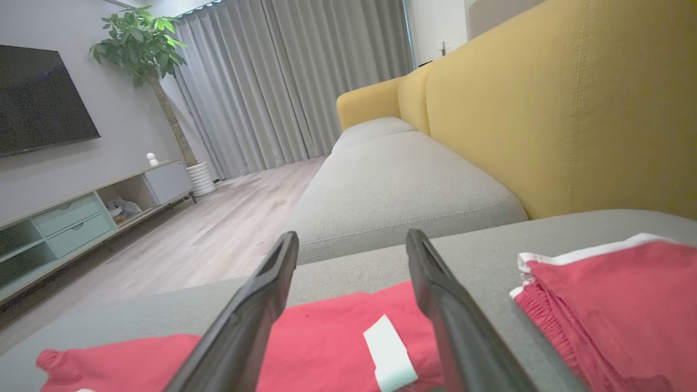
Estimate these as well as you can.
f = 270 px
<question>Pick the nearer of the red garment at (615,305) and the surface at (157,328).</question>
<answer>The red garment at (615,305).</answer>
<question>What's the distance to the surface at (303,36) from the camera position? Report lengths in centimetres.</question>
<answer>312 centimetres.</answer>
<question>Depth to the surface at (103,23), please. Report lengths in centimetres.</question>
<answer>248 centimetres.</answer>
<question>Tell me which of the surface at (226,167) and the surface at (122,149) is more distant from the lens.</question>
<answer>The surface at (226,167).</answer>
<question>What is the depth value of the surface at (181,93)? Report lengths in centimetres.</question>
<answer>344 centimetres.</answer>
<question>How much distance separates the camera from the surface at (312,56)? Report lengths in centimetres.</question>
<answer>319 centimetres.</answer>
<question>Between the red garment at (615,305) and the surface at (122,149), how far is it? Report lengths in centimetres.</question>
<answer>334 centimetres.</answer>
